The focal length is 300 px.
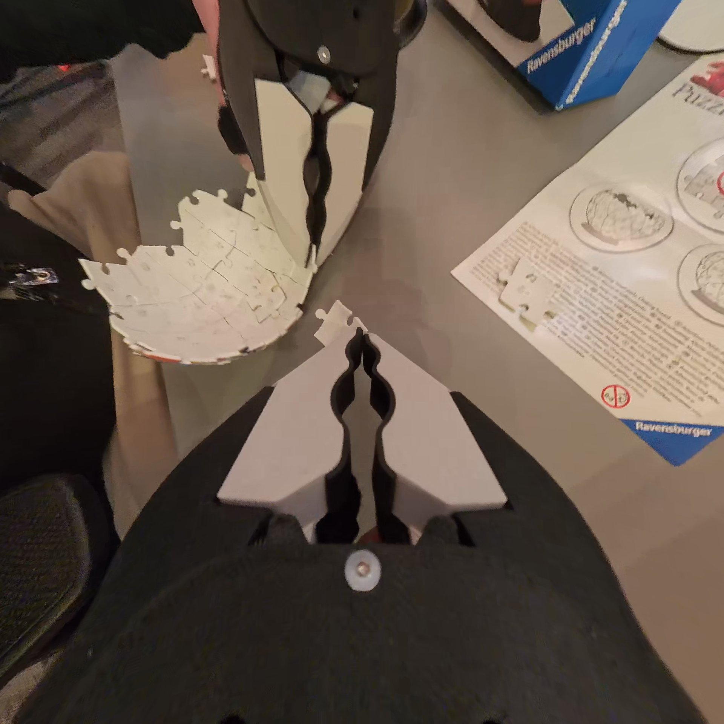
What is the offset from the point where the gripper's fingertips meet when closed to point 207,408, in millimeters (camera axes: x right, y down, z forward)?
(-112, 48, 66)

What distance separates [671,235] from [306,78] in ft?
0.706

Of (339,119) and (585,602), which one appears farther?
(339,119)

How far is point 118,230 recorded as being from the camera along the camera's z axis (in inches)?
11.80

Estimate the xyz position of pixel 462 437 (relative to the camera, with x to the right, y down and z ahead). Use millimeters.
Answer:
(26, 20, 79)

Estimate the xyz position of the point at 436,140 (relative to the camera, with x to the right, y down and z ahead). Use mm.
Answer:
(55, -164, 225)

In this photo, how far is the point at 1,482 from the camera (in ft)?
0.589

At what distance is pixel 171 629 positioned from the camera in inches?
1.69

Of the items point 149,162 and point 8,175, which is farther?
point 8,175

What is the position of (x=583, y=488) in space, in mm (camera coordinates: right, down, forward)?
(109, 62, 149)

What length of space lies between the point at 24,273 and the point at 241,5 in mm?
205

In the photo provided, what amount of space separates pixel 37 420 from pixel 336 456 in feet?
0.787

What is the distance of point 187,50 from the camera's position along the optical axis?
0.346 m

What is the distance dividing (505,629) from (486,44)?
350 mm

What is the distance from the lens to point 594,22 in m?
0.156

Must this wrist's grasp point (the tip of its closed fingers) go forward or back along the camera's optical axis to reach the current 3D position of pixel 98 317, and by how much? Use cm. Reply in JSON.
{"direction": "forward", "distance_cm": 9.9}

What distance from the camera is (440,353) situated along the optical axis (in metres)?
0.185

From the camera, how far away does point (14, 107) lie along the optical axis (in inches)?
78.76

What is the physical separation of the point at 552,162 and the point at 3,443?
1.247 feet

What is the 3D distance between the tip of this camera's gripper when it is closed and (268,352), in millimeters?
93

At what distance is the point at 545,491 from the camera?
0.067 meters

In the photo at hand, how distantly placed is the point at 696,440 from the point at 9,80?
0.522m

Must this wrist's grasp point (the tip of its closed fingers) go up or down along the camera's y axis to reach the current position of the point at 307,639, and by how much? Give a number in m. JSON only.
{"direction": "down", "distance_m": 0.053}

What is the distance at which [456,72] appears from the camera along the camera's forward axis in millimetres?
235

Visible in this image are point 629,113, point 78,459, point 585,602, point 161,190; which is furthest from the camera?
point 161,190

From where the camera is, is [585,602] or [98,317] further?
[98,317]

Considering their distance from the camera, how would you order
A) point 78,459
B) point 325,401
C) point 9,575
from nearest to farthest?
point 325,401 < point 9,575 < point 78,459
